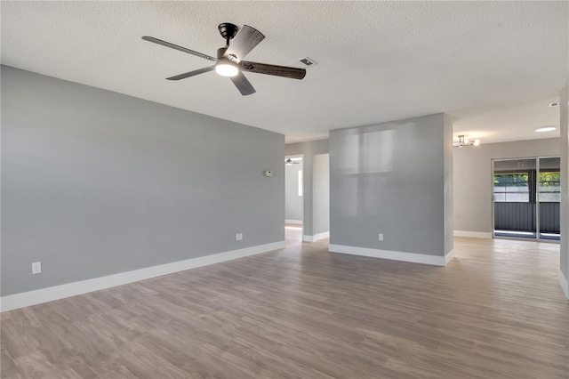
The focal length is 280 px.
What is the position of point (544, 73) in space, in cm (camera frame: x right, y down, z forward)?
(287, -128, 309)

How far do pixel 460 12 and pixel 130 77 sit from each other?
335 cm

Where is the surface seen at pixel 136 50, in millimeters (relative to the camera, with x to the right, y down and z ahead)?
(-1395, -1312, 2641)

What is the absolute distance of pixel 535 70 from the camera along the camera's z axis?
302 cm

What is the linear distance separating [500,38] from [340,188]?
12.6 feet

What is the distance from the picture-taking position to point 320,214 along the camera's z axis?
755cm

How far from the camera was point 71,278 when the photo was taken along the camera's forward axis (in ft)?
11.1

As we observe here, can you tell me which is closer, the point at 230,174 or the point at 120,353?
the point at 120,353

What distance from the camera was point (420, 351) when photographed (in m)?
2.15

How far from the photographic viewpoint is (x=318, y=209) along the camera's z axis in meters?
7.44

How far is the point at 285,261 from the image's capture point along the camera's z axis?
5.14 m

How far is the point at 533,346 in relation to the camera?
2.21 m

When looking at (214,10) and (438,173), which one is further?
(438,173)

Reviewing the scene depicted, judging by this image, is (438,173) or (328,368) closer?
(328,368)

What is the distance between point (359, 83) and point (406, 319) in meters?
2.65

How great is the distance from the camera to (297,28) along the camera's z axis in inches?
89.7

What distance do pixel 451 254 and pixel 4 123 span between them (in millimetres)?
6685

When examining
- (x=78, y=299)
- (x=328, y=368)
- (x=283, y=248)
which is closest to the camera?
(x=328, y=368)

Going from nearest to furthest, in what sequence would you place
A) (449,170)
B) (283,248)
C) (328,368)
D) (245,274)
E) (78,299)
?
(328,368)
(78,299)
(245,274)
(449,170)
(283,248)

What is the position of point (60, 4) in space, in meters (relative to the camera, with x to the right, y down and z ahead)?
(-1.61, -1.33, 2.02)

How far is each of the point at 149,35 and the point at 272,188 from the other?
4158 millimetres

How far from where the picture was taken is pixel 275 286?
372cm

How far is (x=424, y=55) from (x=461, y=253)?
15.0ft
